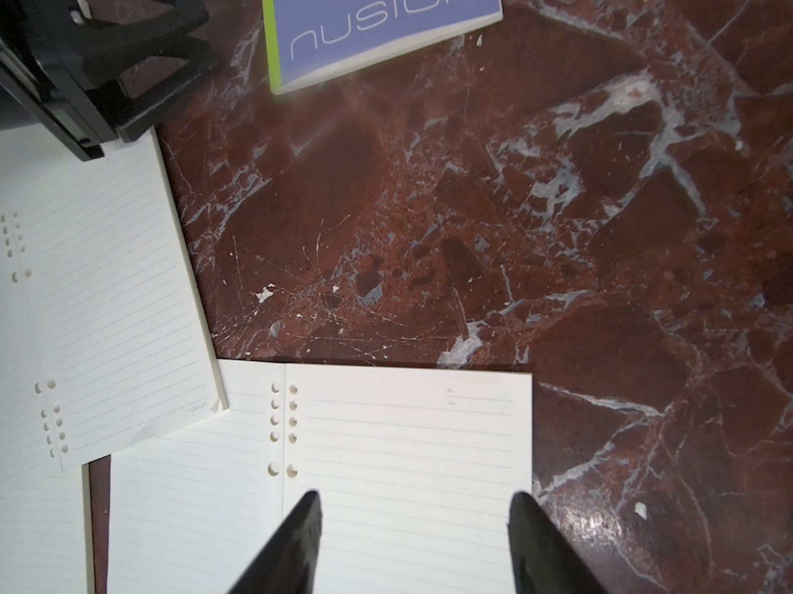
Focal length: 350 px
1. If a finger tracing straight across the picture must touch the notebook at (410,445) before the green strip, does it start from the right or left?
right
2. Cutting a strip off one side of this photo to lose the notebook but keep the green strip, which side should I cut, left or right?
right
